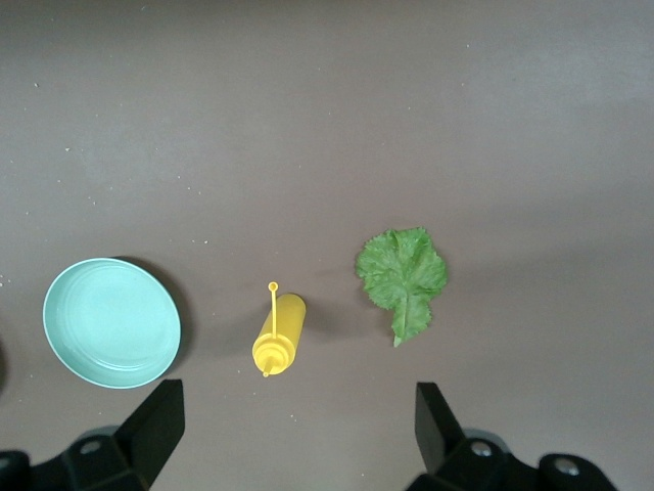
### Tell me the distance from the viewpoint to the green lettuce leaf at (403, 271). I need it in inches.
That's 21.4 inches.

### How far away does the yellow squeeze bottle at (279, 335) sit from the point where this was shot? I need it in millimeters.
Estimated at 293 millimeters.

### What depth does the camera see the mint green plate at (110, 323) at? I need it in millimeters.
Estimated at 579 millimeters.

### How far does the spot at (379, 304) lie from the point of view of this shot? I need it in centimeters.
54.8 centimeters or so.

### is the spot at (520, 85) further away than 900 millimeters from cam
no

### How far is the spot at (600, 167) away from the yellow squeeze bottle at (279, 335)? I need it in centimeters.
They're about 48.0 centimeters apart.

